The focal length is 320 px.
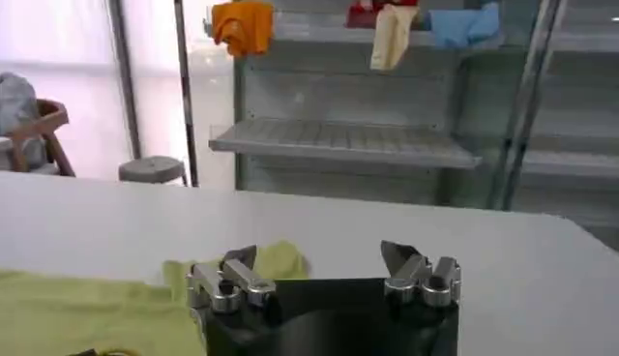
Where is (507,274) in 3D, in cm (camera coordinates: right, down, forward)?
(22.1, 10.3, 36.3)

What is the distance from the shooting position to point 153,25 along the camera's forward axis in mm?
1562

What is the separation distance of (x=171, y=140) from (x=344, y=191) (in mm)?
1010

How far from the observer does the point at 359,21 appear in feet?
3.121

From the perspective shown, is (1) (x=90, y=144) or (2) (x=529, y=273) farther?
(1) (x=90, y=144)

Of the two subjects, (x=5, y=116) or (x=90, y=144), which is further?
(x=90, y=144)

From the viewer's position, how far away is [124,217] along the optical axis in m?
0.449

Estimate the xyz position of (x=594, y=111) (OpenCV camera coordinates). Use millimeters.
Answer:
(1115, -287, 1258)

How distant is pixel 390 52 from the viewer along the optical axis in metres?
0.933

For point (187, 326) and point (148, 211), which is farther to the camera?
point (148, 211)

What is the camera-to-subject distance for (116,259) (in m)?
0.358

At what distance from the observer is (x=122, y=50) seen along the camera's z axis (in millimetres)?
1615

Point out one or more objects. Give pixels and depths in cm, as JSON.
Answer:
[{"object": "shirt", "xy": [97, 311], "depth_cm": 28.6}]

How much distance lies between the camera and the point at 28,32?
1668 mm

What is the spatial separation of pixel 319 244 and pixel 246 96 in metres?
1.129

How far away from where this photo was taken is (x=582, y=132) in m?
1.284

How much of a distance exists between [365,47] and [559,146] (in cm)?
81.6

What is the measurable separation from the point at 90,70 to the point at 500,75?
192.8 cm
